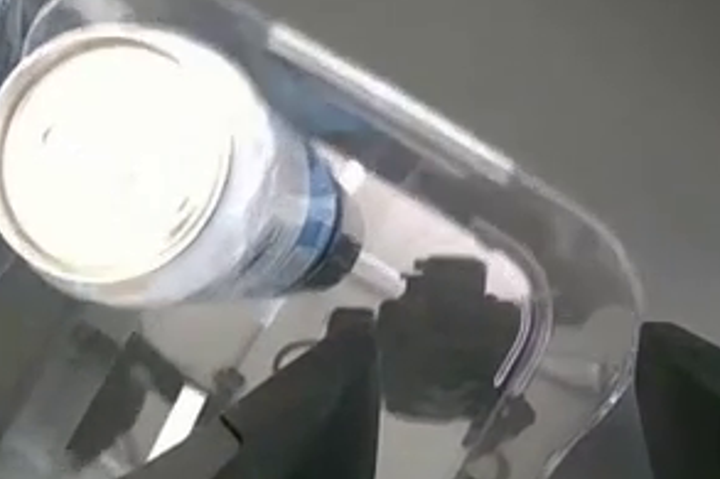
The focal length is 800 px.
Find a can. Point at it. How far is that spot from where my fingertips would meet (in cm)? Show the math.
Where the fingertips would meet: at (513, 345), depth ≈ 10.9 cm
Can: at (158, 195), depth ≈ 17.1 cm
Forward = object depth - fingertip depth = 17.1 - 10.9 = 6.2 cm
Right of the fingertips ≈ -7.0 cm
Down from the fingertips ≈ -2.2 cm
Total distance = sqrt(forward^2 + right^2 + down^2) = sqrt(6.2^2 + (-7.0)^2 + (-2.2)^2) = 9.6 cm
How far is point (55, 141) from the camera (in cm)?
17.3
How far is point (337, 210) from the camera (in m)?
0.294
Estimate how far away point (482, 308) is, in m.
0.296
